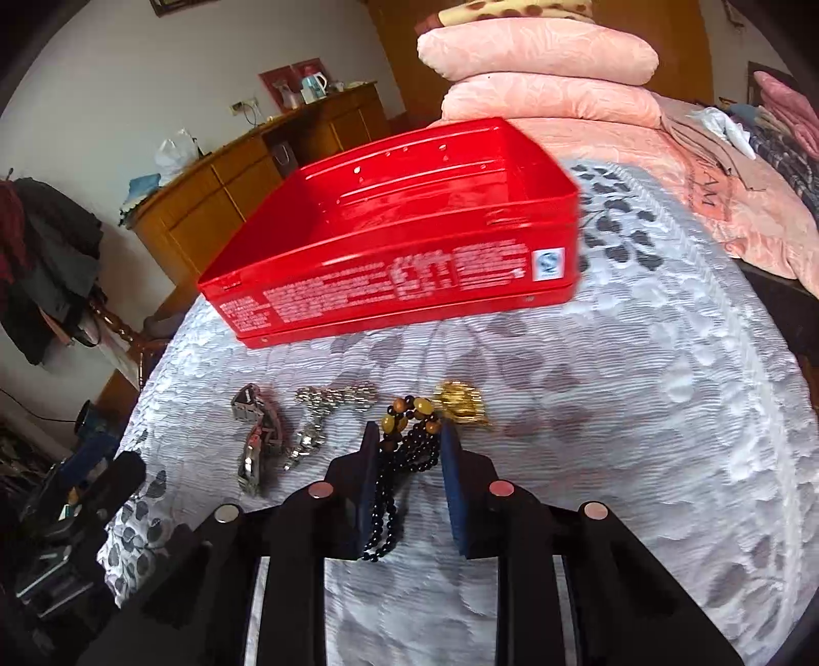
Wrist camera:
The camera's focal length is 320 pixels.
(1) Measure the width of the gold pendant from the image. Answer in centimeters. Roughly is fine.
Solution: roughly 2 cm
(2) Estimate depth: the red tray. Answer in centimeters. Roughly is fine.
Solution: 13 cm or so.
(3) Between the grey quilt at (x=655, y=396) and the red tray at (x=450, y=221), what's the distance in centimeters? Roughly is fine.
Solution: I'd say 13 cm.
